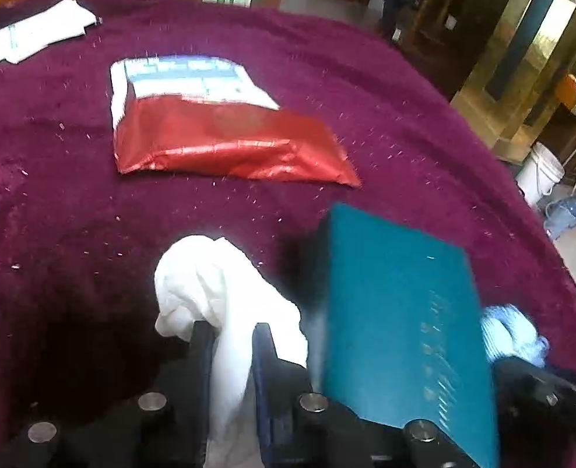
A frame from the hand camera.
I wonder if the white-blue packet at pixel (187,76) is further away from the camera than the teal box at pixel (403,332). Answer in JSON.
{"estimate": true}

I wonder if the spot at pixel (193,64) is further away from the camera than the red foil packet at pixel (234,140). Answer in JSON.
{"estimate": true}

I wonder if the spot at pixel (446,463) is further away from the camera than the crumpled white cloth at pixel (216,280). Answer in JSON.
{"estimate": false}

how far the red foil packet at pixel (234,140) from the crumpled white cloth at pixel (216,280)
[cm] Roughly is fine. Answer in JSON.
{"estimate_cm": 12}

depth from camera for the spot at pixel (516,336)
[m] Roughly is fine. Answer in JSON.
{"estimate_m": 0.17}

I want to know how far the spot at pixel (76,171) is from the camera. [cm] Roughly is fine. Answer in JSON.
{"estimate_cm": 19}

